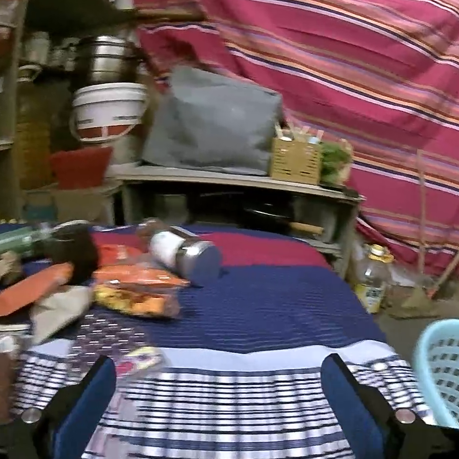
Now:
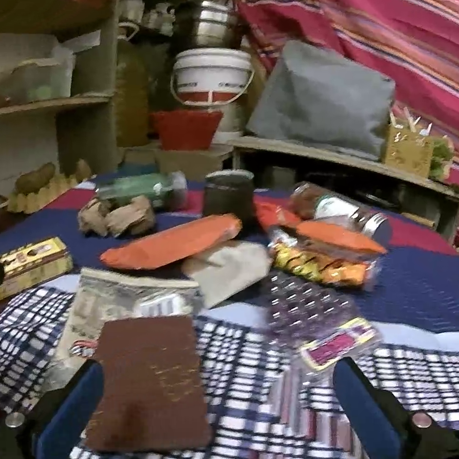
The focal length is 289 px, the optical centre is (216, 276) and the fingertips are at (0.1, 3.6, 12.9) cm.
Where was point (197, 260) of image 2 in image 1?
[37, 305]
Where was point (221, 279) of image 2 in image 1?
[49, 320]
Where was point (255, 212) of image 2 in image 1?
[96, 255]
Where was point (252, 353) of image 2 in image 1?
[57, 379]
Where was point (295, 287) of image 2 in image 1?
[102, 323]
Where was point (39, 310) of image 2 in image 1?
out of view
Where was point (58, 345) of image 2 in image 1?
out of view
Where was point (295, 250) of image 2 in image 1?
[110, 289]
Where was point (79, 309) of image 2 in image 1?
out of view
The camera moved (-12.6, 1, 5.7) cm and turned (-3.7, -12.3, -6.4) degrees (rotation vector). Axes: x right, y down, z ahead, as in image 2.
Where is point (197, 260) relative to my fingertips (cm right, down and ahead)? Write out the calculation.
Match in image 1: (37, 305)
Lens distortion: too large to triangulate
Depth ≈ 27.7 cm
Right of the camera = (x - centre x) * depth / focal length = (197 - 216) * 27.7 / 289 = -1.8 cm
Down from the camera = (y - centre y) * depth / focal length = (260 - 276) * 27.7 / 289 = -1.5 cm
From the fingertips = (right, down, depth) - fingertips = (-1.8, -1.5, 27.7) - (0.1, 3.6, 12.9) = (-1.9, -5.1, 14.8) cm
Between the fingers? no
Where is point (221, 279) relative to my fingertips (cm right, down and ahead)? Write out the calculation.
Match in image 1: (49, 320)
Lens distortion: too large to triangulate
Depth ≈ 25.2 cm
Right of the camera = (x - centre x) * depth / focal length = (221 - 216) * 25.2 / 289 = 0.4 cm
Down from the camera = (y - centre y) * depth / focal length = (279 - 276) * 25.2 / 289 = 0.3 cm
From the fingertips = (right, down, depth) - fingertips = (0.4, 0.3, 25.2) - (0.1, 3.6, 12.9) = (0.3, -3.3, 12.3) cm
Between the fingers? no
